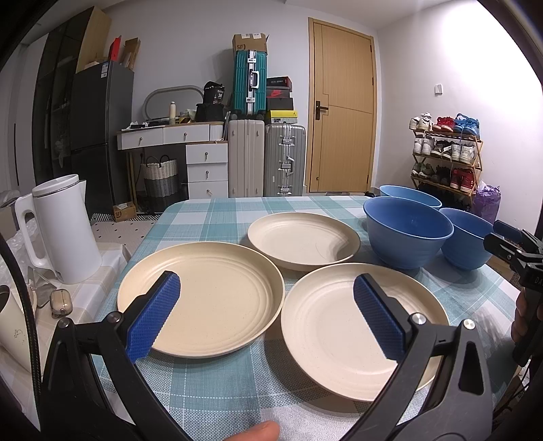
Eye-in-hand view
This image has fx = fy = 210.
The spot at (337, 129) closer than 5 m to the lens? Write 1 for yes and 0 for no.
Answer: 1
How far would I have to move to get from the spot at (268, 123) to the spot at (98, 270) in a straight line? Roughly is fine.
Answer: 2.0 m
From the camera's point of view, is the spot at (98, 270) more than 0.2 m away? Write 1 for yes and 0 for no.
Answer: 1
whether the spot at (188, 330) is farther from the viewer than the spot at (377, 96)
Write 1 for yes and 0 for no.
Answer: 0
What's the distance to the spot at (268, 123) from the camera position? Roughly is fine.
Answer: 2.1 m
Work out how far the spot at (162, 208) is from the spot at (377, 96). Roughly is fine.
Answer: 3.5 m
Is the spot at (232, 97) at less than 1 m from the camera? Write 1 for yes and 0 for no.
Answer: 0
